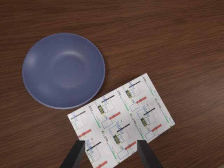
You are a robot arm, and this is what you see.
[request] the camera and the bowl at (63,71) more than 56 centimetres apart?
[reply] no
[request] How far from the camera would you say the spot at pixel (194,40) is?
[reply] 34.4 centimetres
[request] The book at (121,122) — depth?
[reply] 25.0 centimetres
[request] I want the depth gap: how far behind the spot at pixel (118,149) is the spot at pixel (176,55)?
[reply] 8.5 centimetres
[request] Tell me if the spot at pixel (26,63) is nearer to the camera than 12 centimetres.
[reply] no
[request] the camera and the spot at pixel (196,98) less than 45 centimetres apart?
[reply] yes
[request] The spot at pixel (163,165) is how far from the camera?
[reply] 27.0 centimetres
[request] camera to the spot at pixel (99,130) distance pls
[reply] 24.1 centimetres
